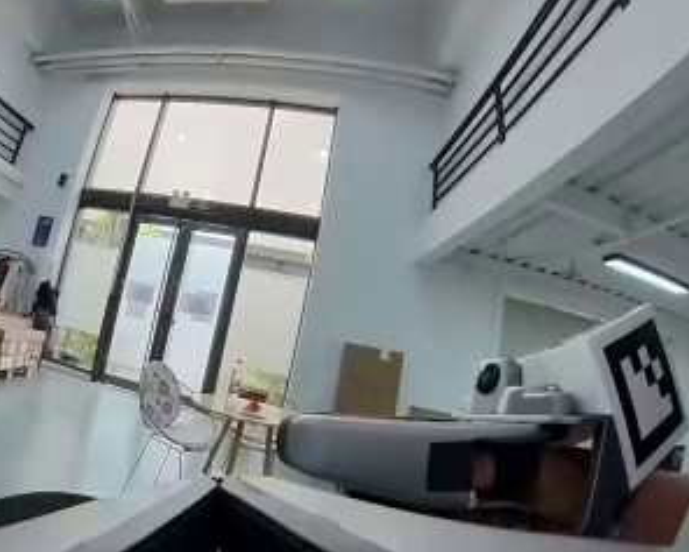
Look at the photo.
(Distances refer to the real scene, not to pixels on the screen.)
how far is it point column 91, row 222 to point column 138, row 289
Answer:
1.25m
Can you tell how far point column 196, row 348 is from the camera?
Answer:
3.82m
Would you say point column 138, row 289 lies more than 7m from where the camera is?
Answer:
No
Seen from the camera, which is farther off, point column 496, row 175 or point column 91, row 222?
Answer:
Point column 91, row 222
